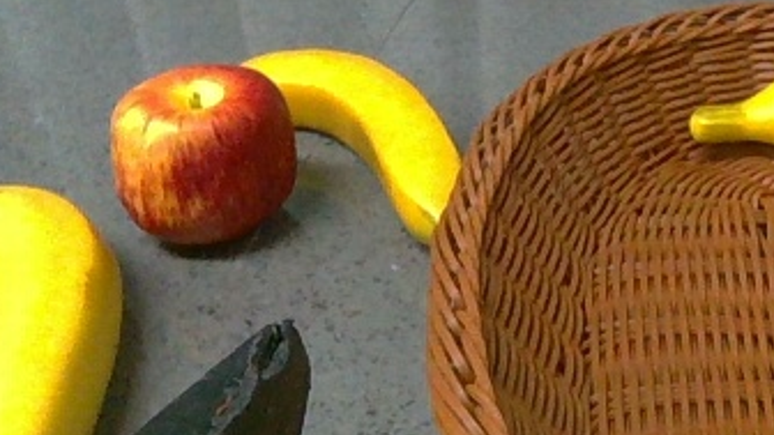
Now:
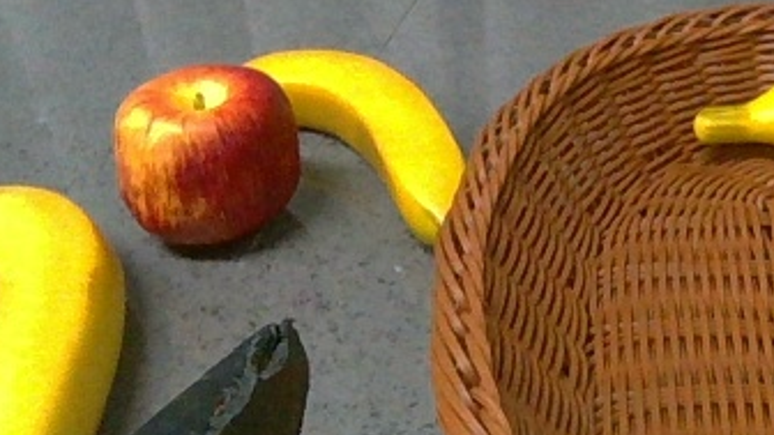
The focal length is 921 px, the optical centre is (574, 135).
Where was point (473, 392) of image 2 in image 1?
[468, 389]
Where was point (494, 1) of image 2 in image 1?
[489, 0]
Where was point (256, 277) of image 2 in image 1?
[253, 276]
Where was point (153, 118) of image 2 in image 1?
[149, 118]
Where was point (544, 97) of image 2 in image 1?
[540, 96]
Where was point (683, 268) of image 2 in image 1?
[678, 266]
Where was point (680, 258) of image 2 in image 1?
[676, 257]
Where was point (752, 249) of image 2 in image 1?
[747, 247]
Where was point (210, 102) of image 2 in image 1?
[207, 101]
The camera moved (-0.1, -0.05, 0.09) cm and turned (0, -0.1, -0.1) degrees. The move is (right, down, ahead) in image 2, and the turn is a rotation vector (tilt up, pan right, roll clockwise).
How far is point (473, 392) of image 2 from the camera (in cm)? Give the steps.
Match in image 1: (468, 389)
Lens distortion: small
Corrected for the turn = (468, 389) rotated by (0, 0.1, 0.1) degrees = (469, 389)
Disparity in x = 469 - 473 = -4 px, too small to triangulate
Estimated depth ≈ 21.8 cm
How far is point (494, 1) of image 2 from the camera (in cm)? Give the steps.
Match in image 1: (489, 0)
Lens distortion: small
Corrected for the turn = (489, 0) rotated by (0, 0.1, 0.1) degrees = (491, 0)
Disparity in x = 491 - 494 = -3 px, too small to triangulate
Estimated depth ≈ 62.6 cm
